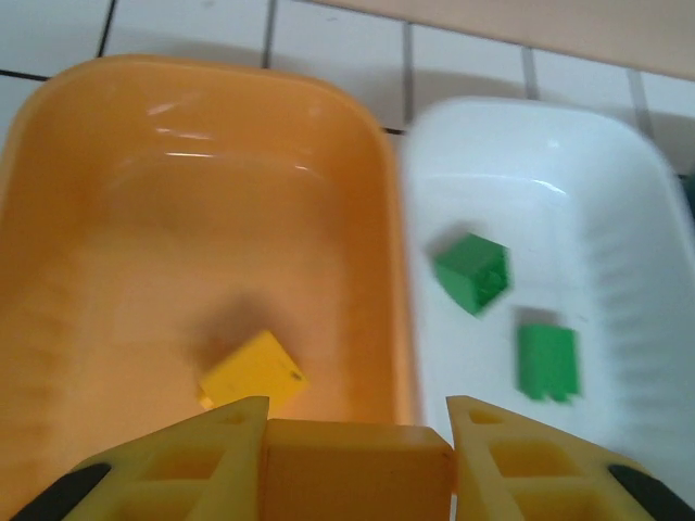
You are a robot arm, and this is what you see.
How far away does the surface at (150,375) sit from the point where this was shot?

21.2 centimeters.

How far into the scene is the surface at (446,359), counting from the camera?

24.6 centimeters.

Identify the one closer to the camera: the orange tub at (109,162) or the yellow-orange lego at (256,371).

The yellow-orange lego.

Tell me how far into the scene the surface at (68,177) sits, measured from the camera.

20.4 centimeters.

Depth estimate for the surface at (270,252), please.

24.2 centimeters.

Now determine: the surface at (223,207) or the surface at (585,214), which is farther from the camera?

The surface at (585,214).

